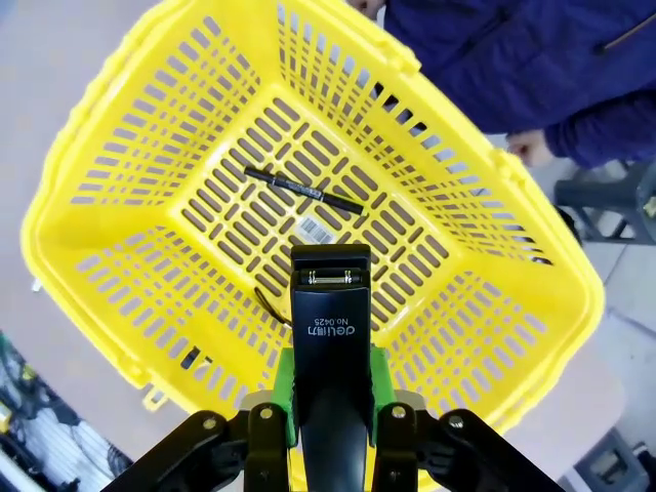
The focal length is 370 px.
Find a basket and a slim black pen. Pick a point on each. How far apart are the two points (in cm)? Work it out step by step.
Basket: at (151, 240), depth ~ 32.4 cm
Slim black pen: at (338, 202), depth ~ 36.5 cm
Offset in the image plane ~ 18.2 cm
Depth offset = 36.5 - 32.4 = 4.1 cm
Straight-line distance = sqrt(offset in the image plane**2 + depth offset**2) = sqrt(18.2**2 + 4.1**2) = 18.7 cm
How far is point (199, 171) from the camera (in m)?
0.367
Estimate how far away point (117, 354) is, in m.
0.209
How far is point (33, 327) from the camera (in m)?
0.413
